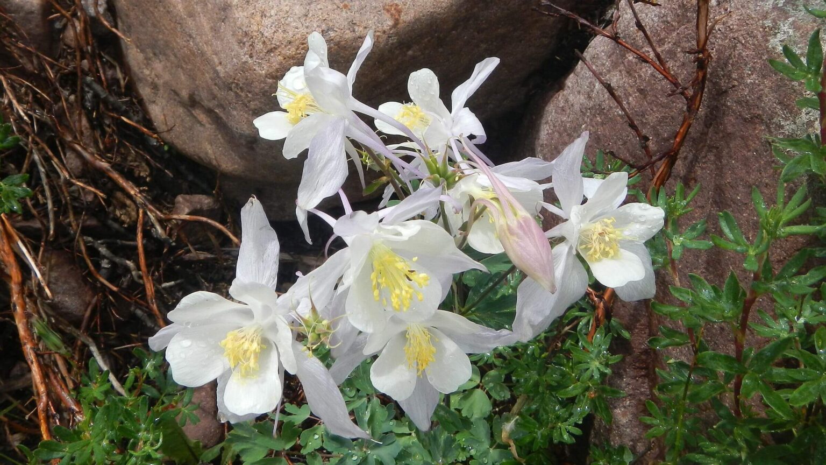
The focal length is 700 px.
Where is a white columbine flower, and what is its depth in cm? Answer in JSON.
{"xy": [249, 339], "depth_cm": 22.6}
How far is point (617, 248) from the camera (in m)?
0.233
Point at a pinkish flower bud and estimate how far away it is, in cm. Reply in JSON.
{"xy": [519, 232], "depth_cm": 20.6}
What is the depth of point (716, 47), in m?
0.319
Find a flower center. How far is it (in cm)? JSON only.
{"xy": [394, 279], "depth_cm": 21.3}
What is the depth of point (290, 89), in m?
0.259
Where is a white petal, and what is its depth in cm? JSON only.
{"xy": [548, 302], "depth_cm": 22.1}
